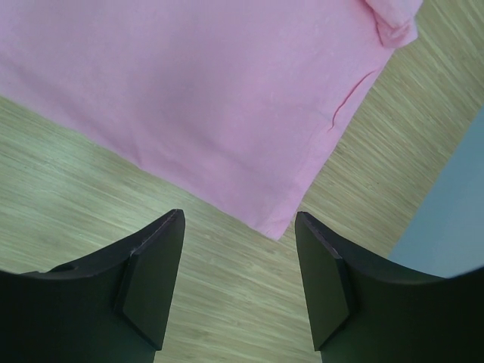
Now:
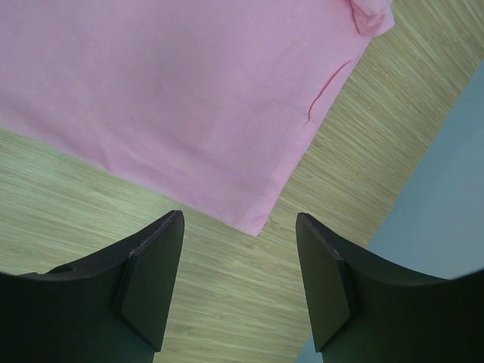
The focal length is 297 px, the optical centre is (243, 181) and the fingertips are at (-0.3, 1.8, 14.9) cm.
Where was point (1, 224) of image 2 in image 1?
[34, 213]
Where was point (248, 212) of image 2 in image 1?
[271, 216]
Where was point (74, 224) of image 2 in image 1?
[102, 218]
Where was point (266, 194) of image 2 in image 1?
[289, 198]
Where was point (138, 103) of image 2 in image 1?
[171, 102]
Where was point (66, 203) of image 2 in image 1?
[96, 195]
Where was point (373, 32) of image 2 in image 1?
[396, 44]
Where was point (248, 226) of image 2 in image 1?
[270, 229]
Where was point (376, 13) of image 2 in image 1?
[401, 25]
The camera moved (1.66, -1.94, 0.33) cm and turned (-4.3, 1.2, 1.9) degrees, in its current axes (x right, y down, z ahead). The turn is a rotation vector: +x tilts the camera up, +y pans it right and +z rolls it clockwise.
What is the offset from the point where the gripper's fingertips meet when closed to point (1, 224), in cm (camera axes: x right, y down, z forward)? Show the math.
Same point in image 1: (34, 213)
Lens distortion: small
Corrected for the turn = (34, 213) rotated by (4.3, -1.2, -1.9) degrees = (27, 198)
Disparity in x = 27 − 1 = 26 px
Pixels from centre = 27 − 243 = -216 px
Depth = (focal length × move right − pixels from centre × move ahead) ÷ disparity = (297 × 1.66 − (-216) × 0.33) ÷ 26 = (493.02 − (-71.28)) ÷ 26 = 564.3 ÷ 26 = 21.7 cm
Right of the camera ≈ -17.9 cm
Down from the camera ≈ 3.2 cm
From the fingertips = (right, down, depth) − fingertips = (-17.9, 3.2, 21.7) − (-0.3, 1.8, 14.9) = (-17.6, 1.4, 6.8) cm
Is that point where the fingertips would close? no
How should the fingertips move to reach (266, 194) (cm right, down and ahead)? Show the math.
Same point in image 1: (289, 198)
Lens distortion: small
Corrected for the turn = (289, 198) rotated by (4.3, -1.2, -1.9) degrees = (283, 174)
Disparity in y = 174 − 194 = -20 px
Pixels from centre = 174 − 181 = -7 px
Depth = (focal length × move down − pixels from centre × move ahead) ÷ disparity = (297 × (-1.94) − (-7) × 0.33) ÷ (-20) = (-576.18 − (-2.31)) ÷ (-20) = -573.87 ÷ (-20) = 28.7 cm
Right of the camera = (x − centre x) × depth ÷ focal length = (266 − 243) × 28.7 ÷ 297 = 2.2 cm
Down from the camera = (y − centre y) × depth ÷ focal length = (194 − 181) × 28.7 ÷ 297 = 1.3 cm
From the fingertips = (right, down, depth) − fingertips = (2.2, 1.3, 28.7) − (-0.3, 1.8, 14.9) = (2.5, -0.5, 13.8) cm
Is that point where the fingertips would close? no
